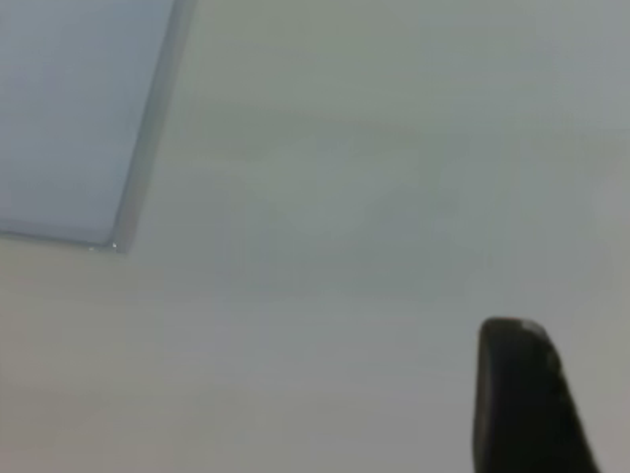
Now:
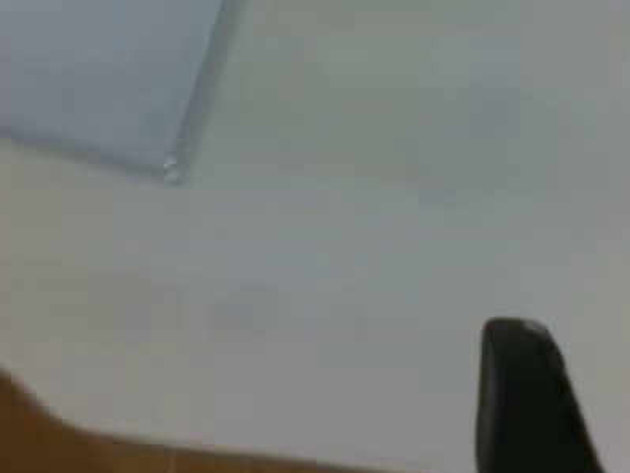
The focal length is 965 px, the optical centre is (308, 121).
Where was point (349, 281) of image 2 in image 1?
[311, 364]
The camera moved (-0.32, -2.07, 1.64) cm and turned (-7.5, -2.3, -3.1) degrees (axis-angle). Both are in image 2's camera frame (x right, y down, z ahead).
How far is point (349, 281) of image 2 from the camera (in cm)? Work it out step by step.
In image 1: (311, 364)
Lens distortion: small
Corrected for the turn = (311, 364) rotated by (7.5, 2.3, 3.1) degrees = (340, 234)
Disparity in y = 234 - 281 = -47 px
Pixels from centre = 234 - 121 = 113 px
Depth = (focal length * move down - pixels from centre * move ahead) / disparity = (965 * (-2.07) - 113 * 1.64) / (-47) = (-1997.55 - 185.32) / (-47) = -2182.87 / (-47) = 46.4 cm
